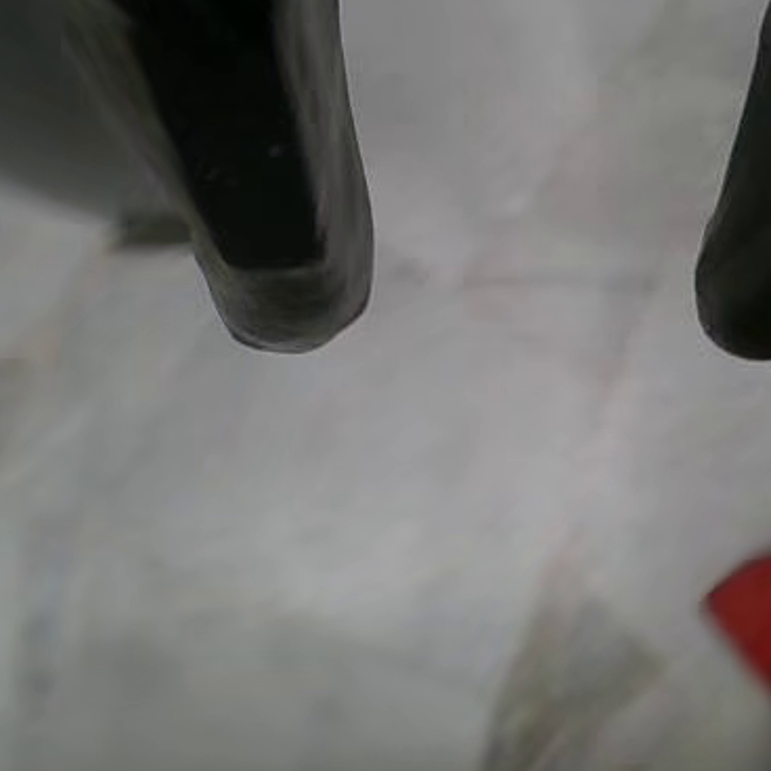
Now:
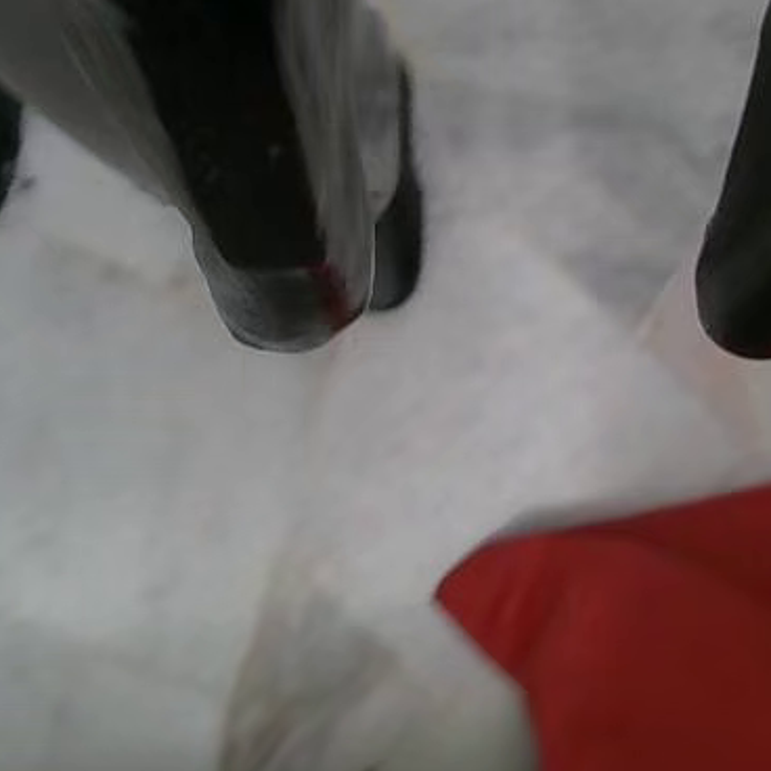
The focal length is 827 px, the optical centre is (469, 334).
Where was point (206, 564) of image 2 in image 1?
[481, 566]
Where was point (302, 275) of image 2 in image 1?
on the gripper
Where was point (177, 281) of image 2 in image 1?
[472, 285]
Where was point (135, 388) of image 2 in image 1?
[423, 389]
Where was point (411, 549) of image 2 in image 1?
[679, 561]
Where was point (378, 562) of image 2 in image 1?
[647, 571]
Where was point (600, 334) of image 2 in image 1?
out of view
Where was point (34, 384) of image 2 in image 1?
[322, 379]
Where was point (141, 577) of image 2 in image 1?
[416, 576]
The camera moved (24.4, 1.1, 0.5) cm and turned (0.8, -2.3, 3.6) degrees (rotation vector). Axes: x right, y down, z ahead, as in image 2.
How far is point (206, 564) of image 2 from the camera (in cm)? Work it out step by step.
Same point in image 1: (481, 566)
Lens distortion: small
Corrected for the turn = (481, 566) rotated by (-0.8, 2.3, -3.6) degrees = (529, 577)
Disparity in x = 529 − 206 = 323 px
Pixels from centre = 529 − 469 = 60 px
Depth = (focal length × move right − pixels from centre × move ahead) ÷ disparity = (827 × 24.4 − 60 × 0.5) ÷ 323 = (20178.8 − 30) ÷ 323 = 20148.8 ÷ 323 = 62.4 cm
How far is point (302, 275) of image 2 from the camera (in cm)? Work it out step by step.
Same point in image 1: it moves with the camera, so can't triangulate
Depth ≈ 7.8 cm
